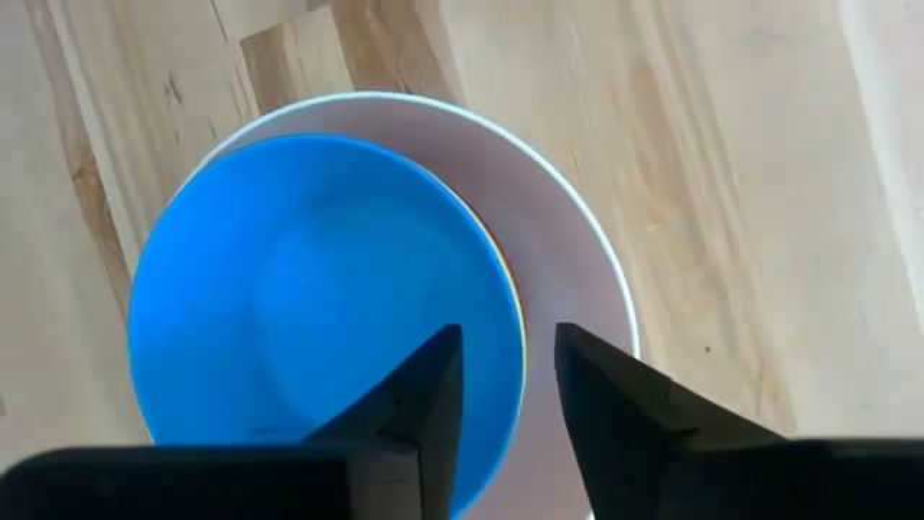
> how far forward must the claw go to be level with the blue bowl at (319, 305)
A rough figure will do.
around 5 centimeters
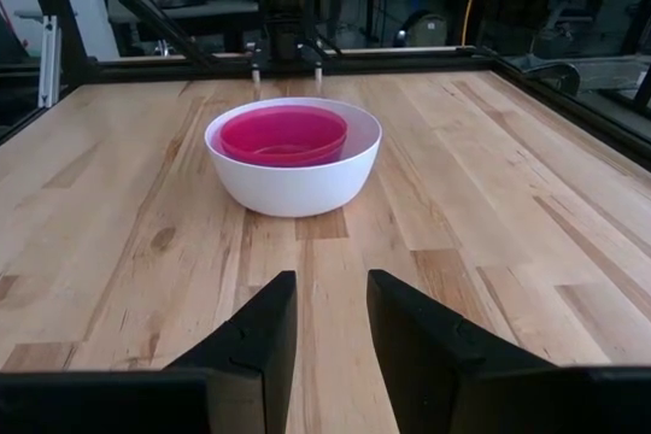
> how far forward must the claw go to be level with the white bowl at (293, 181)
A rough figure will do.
around 21 centimeters
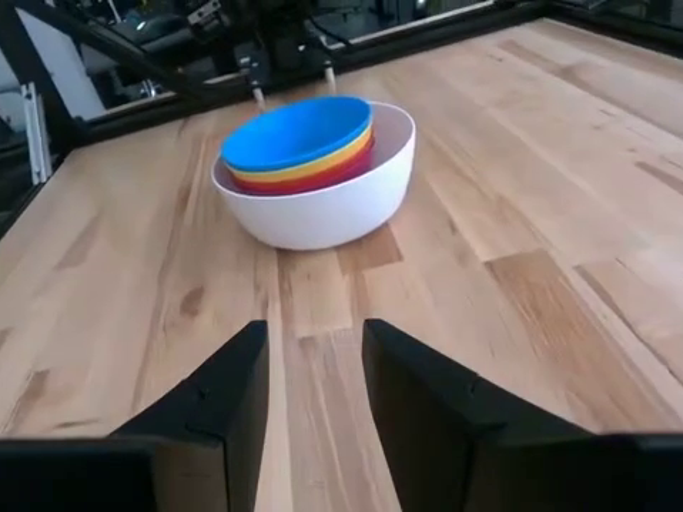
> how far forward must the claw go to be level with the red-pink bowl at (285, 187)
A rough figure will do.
around 23 centimeters
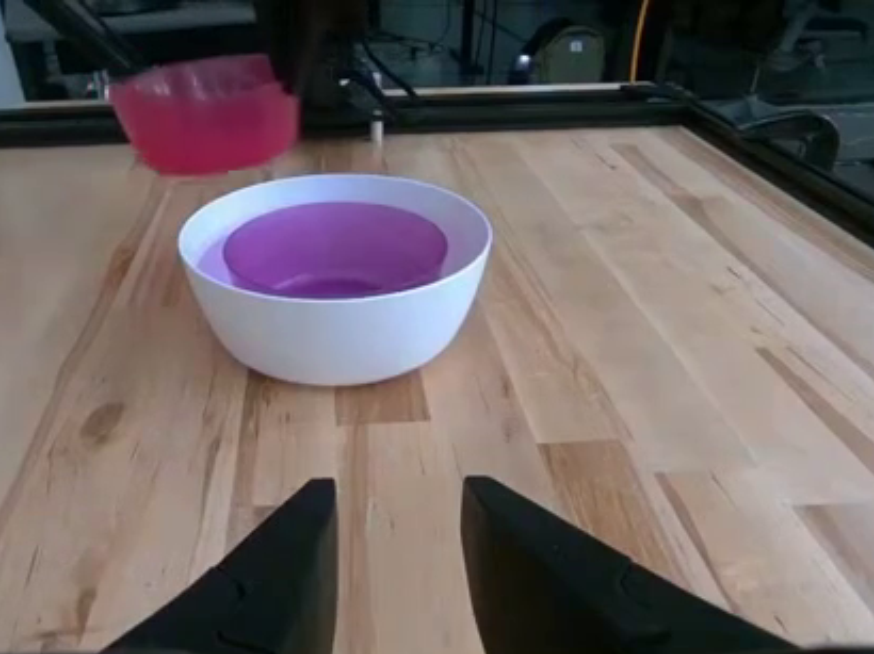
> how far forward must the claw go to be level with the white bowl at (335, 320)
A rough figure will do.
around 21 centimeters
